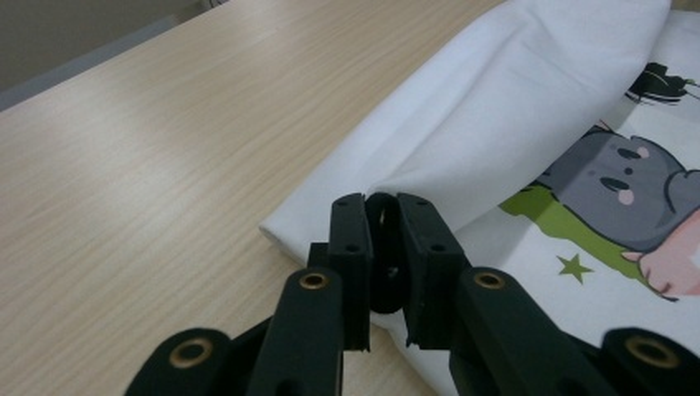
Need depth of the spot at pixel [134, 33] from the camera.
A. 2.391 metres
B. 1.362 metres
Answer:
B. 1.362 metres
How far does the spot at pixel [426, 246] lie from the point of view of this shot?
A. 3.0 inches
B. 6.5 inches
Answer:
A. 3.0 inches
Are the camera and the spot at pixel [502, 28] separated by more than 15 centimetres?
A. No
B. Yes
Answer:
B. Yes
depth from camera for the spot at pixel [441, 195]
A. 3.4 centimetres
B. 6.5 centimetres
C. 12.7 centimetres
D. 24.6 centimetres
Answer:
C. 12.7 centimetres
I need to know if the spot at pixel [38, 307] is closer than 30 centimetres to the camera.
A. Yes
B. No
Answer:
A. Yes
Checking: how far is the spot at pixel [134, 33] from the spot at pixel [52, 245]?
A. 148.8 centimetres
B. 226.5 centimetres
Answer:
A. 148.8 centimetres
